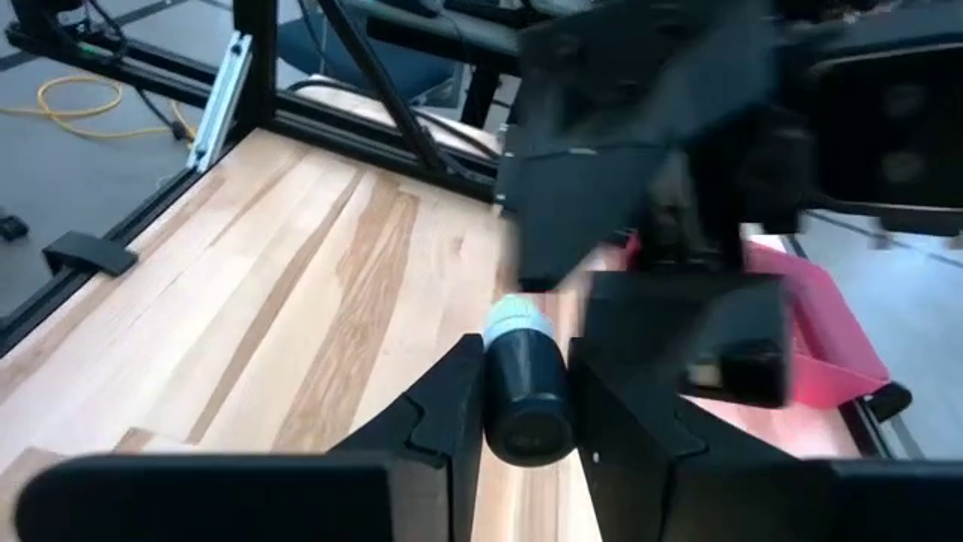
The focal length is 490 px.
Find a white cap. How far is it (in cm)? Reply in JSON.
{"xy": [513, 315], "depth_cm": 11.0}
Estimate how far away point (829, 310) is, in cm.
58.3
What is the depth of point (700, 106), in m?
0.109
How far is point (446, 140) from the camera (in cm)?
68.7
